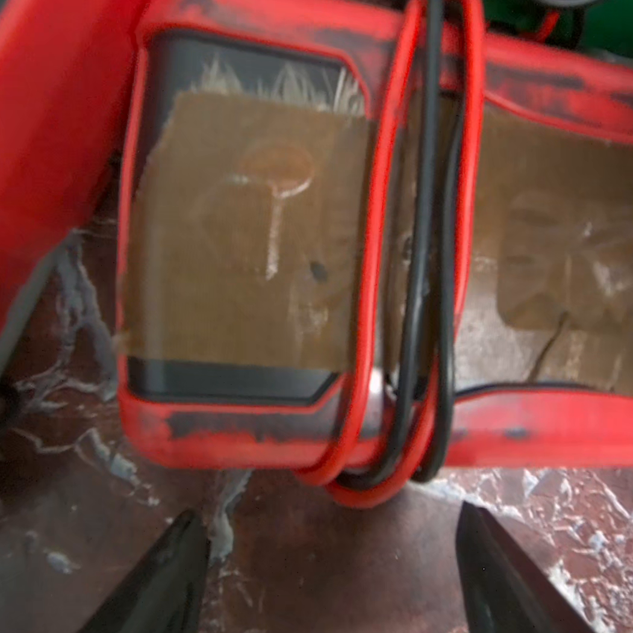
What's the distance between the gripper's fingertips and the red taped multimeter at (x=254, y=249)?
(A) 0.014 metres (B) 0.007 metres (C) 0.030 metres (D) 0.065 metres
D

